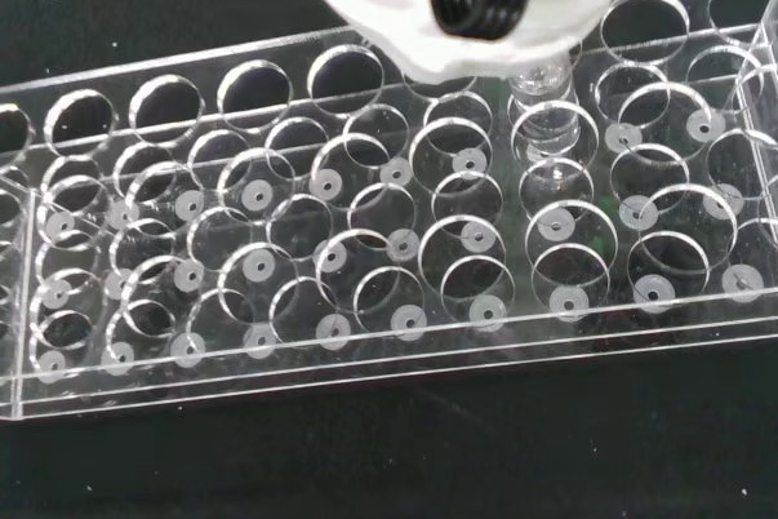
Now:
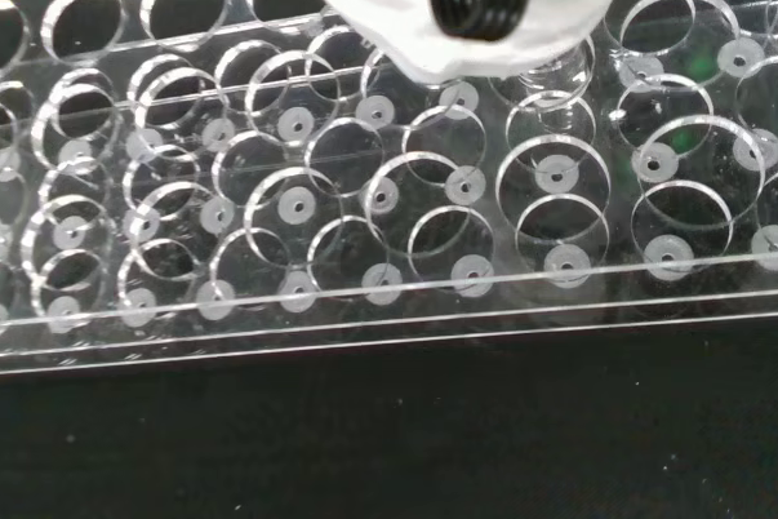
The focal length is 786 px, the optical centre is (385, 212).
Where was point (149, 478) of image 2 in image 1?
out of view
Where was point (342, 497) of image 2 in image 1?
out of view
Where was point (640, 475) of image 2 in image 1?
out of view
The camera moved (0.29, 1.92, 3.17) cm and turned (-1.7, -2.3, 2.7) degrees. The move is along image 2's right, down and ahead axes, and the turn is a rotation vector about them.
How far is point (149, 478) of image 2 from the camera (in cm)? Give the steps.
In image 1: out of view, so can't triangulate
Estimated depth ≈ 21.3 cm
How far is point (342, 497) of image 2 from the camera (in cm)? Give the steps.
In image 1: out of view, so can't triangulate
Estimated depth ≈ 19.9 cm
